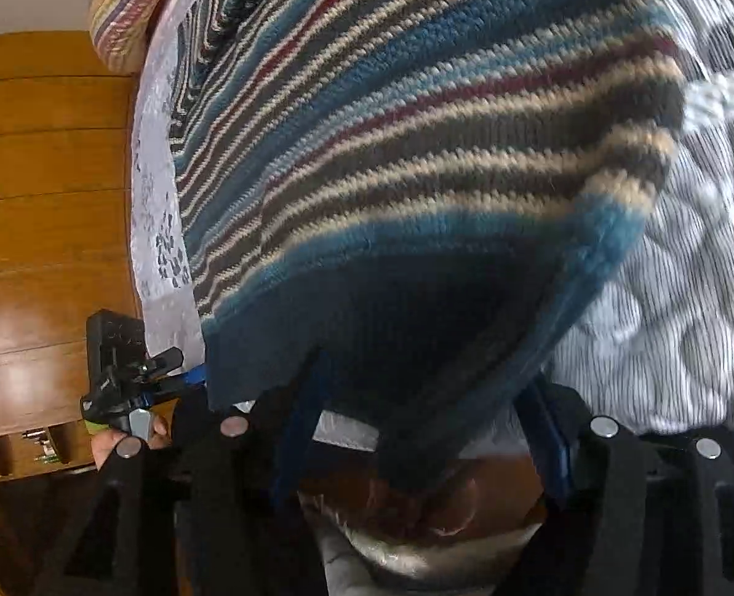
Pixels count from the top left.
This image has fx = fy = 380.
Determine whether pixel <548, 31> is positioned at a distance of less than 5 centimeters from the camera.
No
